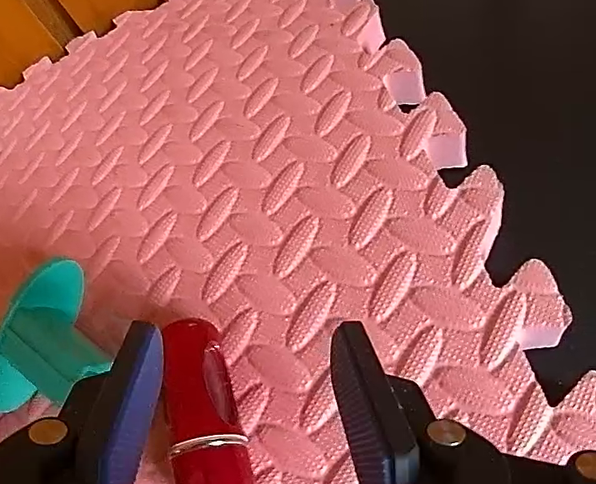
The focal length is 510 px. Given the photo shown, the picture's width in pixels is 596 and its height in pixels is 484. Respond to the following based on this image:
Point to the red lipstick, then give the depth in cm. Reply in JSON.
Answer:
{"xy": [210, 420], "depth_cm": 15.7}

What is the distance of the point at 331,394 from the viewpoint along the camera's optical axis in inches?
6.82

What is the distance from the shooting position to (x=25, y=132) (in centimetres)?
32.5

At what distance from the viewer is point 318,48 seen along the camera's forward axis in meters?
0.267

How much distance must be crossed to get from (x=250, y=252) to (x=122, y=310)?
64 millimetres

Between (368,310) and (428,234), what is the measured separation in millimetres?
37

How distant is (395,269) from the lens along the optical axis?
0.190 meters

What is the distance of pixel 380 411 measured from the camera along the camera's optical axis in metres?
0.089

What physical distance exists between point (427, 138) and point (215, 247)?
0.104 m

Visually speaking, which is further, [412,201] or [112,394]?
[412,201]

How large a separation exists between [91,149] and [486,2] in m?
0.253

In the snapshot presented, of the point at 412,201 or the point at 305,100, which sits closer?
the point at 412,201

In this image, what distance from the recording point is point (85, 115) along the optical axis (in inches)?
12.12

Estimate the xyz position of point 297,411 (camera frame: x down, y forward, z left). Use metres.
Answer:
(0.060, 0.175, -0.001)

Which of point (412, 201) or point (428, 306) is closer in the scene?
point (428, 306)

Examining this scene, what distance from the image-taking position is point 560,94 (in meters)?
0.212

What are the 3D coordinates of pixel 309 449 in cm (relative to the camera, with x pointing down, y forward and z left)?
(7.1, 16.6, -0.5)

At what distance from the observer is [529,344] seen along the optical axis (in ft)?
0.526
